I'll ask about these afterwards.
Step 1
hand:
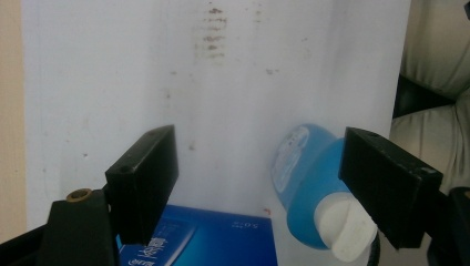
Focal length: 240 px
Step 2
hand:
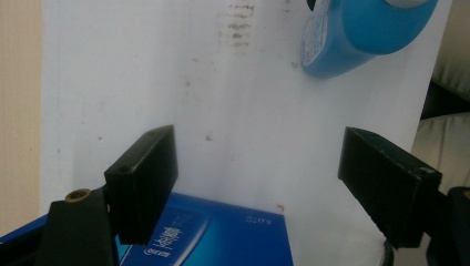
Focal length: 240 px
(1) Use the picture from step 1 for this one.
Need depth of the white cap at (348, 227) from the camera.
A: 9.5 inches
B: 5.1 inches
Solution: B
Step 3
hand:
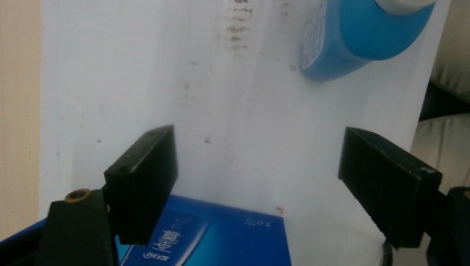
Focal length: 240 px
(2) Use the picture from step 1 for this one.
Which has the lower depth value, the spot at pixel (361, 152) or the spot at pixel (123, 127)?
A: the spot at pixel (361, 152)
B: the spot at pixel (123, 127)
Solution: A
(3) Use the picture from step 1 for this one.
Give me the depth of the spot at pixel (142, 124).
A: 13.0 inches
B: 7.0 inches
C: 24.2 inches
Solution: A
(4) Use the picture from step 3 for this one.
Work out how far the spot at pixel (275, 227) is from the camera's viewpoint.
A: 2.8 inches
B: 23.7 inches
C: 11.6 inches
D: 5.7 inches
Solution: C
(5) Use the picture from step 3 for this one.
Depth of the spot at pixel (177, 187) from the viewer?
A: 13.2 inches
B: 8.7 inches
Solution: A
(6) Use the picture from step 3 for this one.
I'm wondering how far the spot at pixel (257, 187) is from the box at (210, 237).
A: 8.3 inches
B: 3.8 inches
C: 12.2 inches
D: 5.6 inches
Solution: B
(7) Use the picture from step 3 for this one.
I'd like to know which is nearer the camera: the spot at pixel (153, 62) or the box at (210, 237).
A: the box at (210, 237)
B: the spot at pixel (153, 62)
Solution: A
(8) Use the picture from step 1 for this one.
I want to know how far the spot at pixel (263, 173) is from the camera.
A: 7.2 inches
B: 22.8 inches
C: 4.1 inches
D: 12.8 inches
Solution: D
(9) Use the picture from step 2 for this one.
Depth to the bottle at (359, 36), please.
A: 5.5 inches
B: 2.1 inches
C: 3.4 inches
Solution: A
